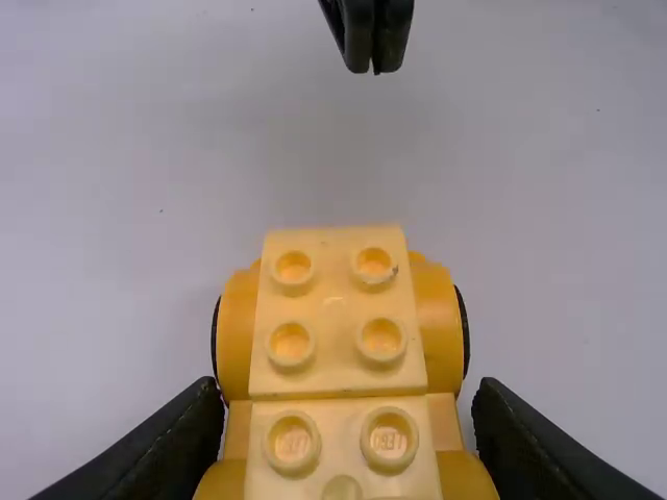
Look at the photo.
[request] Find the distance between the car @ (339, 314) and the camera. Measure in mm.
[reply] About 83 mm.
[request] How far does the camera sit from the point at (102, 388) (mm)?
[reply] Its depth is about 118 mm.
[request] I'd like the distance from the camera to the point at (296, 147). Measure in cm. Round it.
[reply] Maybe 18 cm.
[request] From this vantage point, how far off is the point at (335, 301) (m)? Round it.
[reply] Roughly 0.08 m from the viewpoint.
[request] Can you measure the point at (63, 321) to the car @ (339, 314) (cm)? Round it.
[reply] Roughly 10 cm.
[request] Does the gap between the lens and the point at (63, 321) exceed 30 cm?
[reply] no
